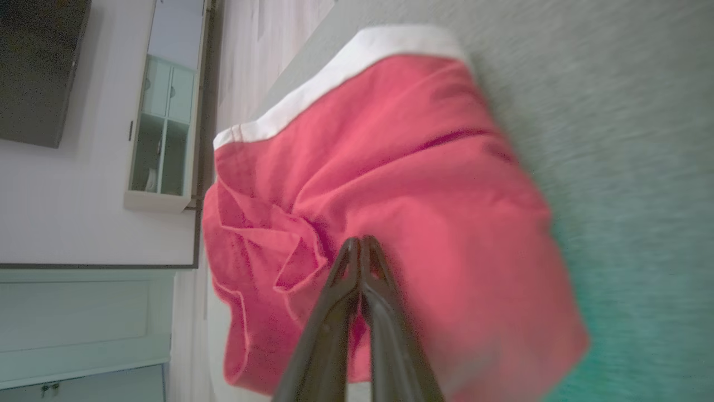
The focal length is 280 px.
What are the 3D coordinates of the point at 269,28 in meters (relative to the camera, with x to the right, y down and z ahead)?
(-0.456, -1.018, 1.409)

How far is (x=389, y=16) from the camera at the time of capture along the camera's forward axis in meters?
0.180

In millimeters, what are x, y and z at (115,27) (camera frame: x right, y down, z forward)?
(-1910, -1549, 2048)

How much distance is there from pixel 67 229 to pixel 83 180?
346 millimetres

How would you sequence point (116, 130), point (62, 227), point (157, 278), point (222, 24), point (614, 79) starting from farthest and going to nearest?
point (157, 278), point (222, 24), point (116, 130), point (62, 227), point (614, 79)

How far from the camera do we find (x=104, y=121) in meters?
1.917

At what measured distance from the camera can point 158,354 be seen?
101.42 inches

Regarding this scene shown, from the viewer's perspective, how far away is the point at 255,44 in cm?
155.9

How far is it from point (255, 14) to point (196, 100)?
765mm

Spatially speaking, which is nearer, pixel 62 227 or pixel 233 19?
pixel 62 227

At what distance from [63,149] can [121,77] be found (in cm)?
71.2

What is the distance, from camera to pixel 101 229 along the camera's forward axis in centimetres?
180.8

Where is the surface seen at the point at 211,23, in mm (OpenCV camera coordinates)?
(-1402, -1928, 2567)

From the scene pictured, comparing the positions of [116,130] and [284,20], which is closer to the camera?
[284,20]

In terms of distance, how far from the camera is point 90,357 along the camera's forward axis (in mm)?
2256

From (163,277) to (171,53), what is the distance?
2019mm

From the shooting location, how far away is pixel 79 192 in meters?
1.760

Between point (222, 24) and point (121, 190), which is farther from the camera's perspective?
point (222, 24)

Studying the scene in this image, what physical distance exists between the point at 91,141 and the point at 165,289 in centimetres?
149.7

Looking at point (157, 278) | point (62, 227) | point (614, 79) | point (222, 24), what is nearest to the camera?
point (614, 79)

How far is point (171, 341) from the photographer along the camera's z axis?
8.718ft

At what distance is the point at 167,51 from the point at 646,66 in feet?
8.573

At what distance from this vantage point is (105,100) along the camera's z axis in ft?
6.381
